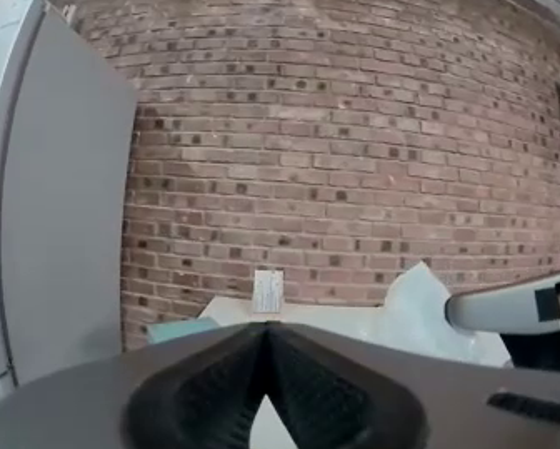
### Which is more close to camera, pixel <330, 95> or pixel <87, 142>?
pixel <87, 142>

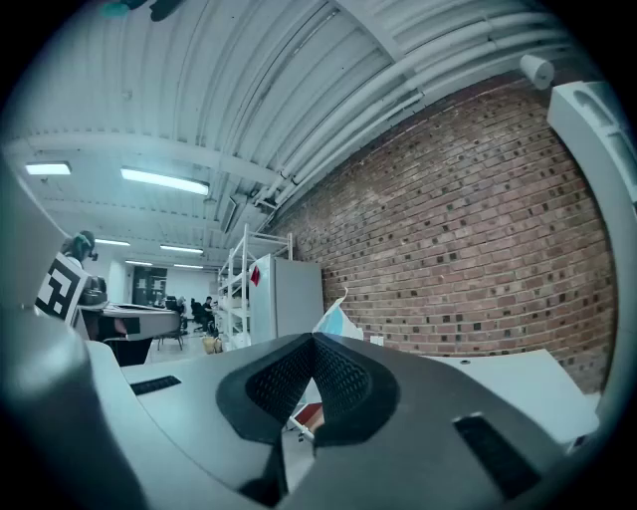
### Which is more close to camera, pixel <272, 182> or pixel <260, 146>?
pixel <260, 146>

